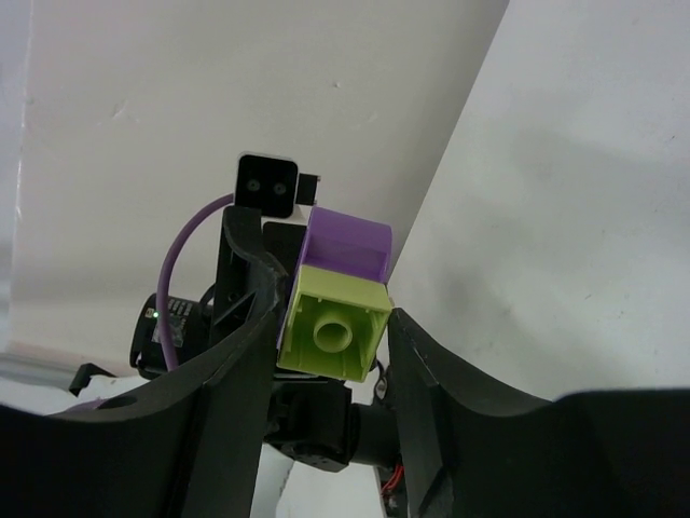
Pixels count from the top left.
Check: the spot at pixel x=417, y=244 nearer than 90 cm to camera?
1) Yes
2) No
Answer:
1
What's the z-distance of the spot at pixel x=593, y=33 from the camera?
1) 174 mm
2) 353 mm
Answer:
2
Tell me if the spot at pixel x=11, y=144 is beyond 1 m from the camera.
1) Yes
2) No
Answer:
2
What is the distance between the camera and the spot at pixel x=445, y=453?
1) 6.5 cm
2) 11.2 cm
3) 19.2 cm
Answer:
1
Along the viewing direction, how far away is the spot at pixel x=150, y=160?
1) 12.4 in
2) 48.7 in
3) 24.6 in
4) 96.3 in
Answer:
3
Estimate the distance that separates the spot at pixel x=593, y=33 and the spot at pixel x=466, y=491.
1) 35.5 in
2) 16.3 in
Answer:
2
